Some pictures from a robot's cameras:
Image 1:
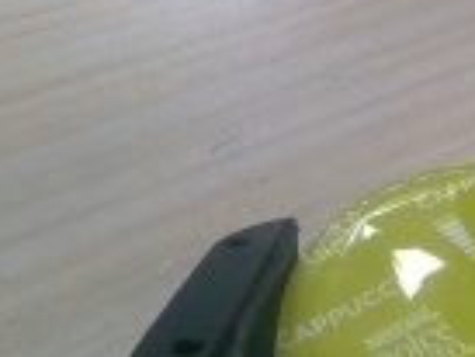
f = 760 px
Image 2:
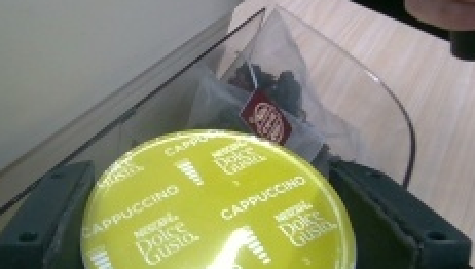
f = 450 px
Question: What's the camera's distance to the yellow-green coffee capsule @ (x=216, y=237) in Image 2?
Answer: ~0.075 meters

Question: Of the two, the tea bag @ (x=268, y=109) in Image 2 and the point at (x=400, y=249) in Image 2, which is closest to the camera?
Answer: the point at (x=400, y=249) in Image 2

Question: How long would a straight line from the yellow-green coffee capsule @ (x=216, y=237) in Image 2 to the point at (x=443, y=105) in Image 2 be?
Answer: ~0.368 meters

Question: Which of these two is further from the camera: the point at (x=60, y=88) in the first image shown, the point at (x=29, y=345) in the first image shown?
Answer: the point at (x=60, y=88) in the first image shown

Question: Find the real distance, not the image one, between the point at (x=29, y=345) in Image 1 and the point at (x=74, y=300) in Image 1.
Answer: ~0.010 meters

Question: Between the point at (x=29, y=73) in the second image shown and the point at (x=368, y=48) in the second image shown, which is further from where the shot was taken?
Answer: the point at (x=368, y=48) in the second image shown

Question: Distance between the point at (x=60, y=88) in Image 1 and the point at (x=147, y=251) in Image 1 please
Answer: ~0.041 meters

